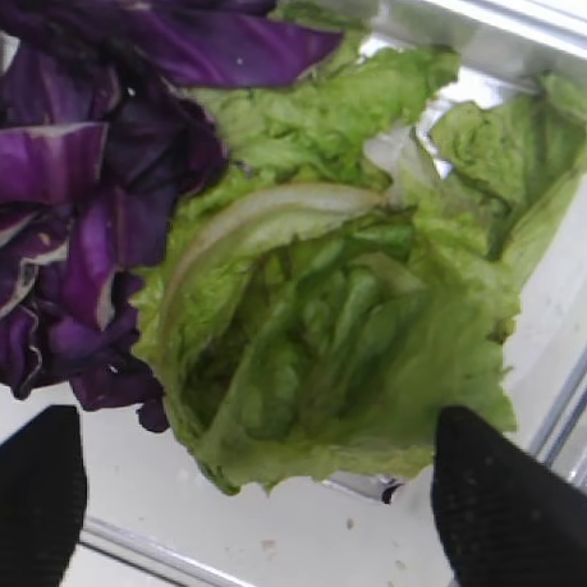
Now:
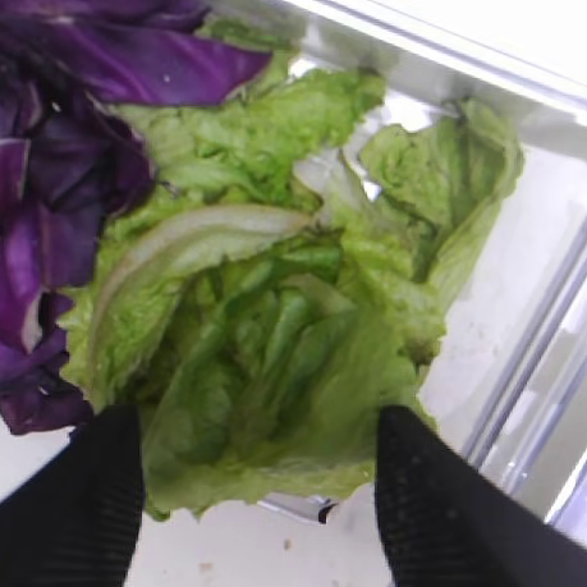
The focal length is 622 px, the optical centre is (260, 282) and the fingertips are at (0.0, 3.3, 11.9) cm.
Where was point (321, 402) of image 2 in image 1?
[398, 383]
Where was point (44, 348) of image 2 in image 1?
[115, 327]
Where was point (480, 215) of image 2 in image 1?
[558, 191]
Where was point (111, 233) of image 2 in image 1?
[184, 213]
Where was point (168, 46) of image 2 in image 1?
[241, 29]
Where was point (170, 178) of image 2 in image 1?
[243, 158]
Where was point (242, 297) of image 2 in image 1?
[312, 276]
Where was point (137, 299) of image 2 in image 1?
[208, 278]
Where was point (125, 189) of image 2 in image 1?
[198, 170]
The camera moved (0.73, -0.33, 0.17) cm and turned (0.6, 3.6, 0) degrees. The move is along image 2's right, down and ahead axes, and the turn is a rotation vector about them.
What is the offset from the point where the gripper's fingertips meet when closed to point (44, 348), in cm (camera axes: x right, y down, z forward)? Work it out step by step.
Same point in image 1: (115, 327)
Lens distortion: small
With the camera's turn undone = (115, 327) rotated by (-0.6, -3.6, 0) degrees = (73, 334)
Shift in x = 73 − 44 = 29 px
Pixels from centre = 73 − 260 = -187 px
Depth = (focal length × move right − pixels from centre × move ahead) ÷ shift = (622 × 0.73 − (-187) × 0.17) ÷ 29 = (454.06 − (-31.79)) ÷ 29 = 485.85 ÷ 29 = 16.8 cm
Right of the camera = (x − centre x) × depth ÷ focal length = (44 − 260) × 16.8 ÷ 622 = -5.8 cm
Down from the camera = (y − centre y) × depth ÷ focal length = (348 − 282) × 16.8 ÷ 622 = 1.8 cm
Offset = (right, down, depth) − fingertips = (-5.8, 1.8, 16.8) − (0.0, 3.3, 11.9) = (-5.8, -1.5, 4.9) cm
Would the fingertips close on that exact spot? no
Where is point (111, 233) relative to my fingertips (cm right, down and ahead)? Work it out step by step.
Same point in image 1: (184, 213)
Lens distortion: small
With the camera's turn undone = (184, 213) rotated by (-0.6, -3.6, 0) degrees = (144, 219)
Shift in x = 144 − 111 = 33 px
Pixels from centre = 144 − 260 = -116 px
Depth = (focal length × move right − pixels from centre × move ahead) ÷ shift = (622 × 0.73 − (-116) × 0.17) ÷ 33 = (454.06 − (-19.72)) ÷ 33 = 473.78 ÷ 33 = 14.4 cm
Right of the camera = (x − centre x) × depth ÷ focal length = (111 − 260) × 14.4 ÷ 622 = -3.4 cm
Down from the camera = (y − centre y) × depth ÷ focal length = (233 − 282) × 14.4 ÷ 622 = -1.1 cm
Offset = (right, down, depth) − fingertips = (-3.4, -1.1, 14.4) − (0.0, 3.3, 11.9) = (-3.4, -4.4, 2.5) cm
Would the fingertips close on that exact spot? no
